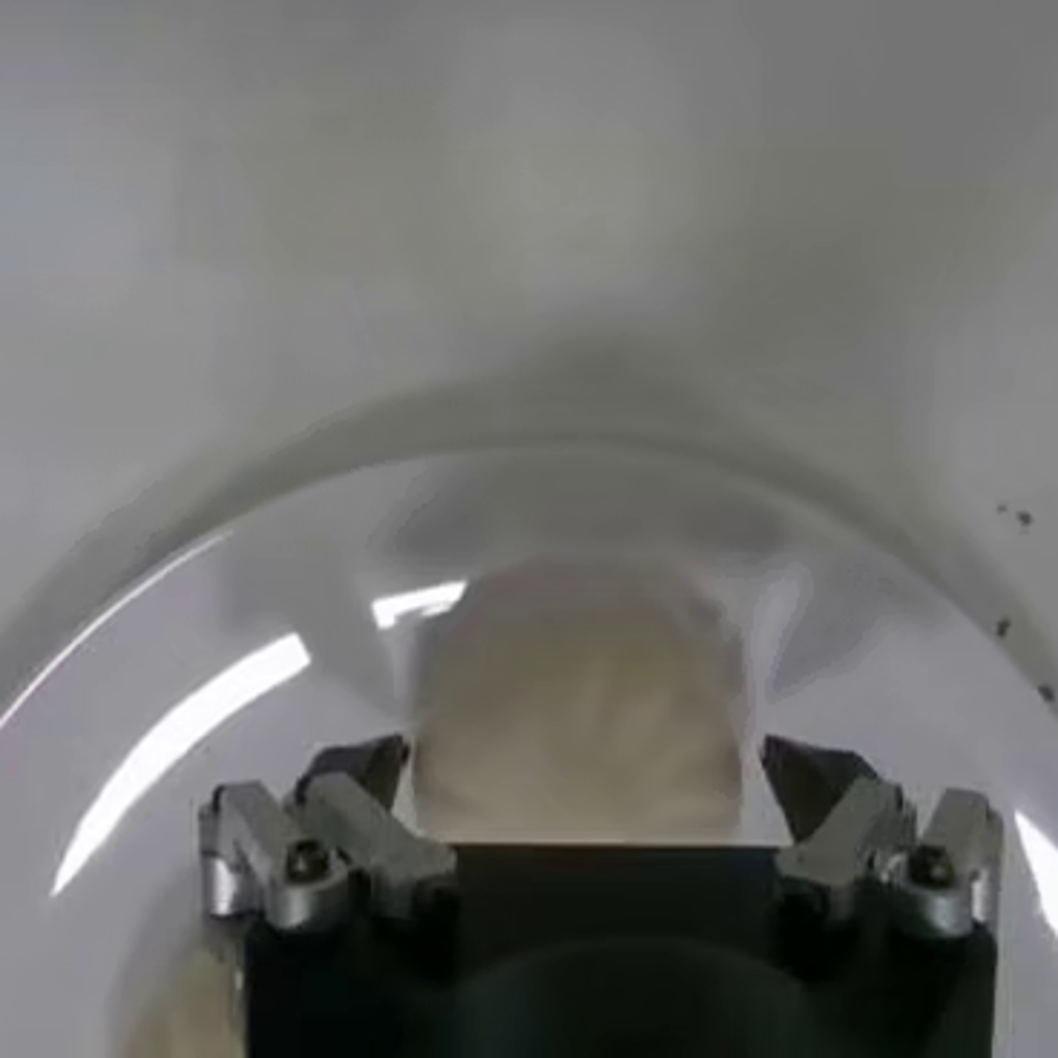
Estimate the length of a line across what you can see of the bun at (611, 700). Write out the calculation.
Physical size ≈ 8.4 cm
Edges: (418, 700), (746, 700)
Size in the image = 746 − 418 = 328 px
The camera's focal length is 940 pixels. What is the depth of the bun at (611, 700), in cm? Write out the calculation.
Depth = focal length × physical size ÷ size in the image = 940 × 8.4 ÷ 328 = 24.1 cm
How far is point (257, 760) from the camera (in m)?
0.234
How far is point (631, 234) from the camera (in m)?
0.252
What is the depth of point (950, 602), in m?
0.248
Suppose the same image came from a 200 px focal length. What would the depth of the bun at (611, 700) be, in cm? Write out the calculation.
Depth = focal length × physical size ÷ size in the image = 200 × 8.4 ÷ 328 = 5.1 cm
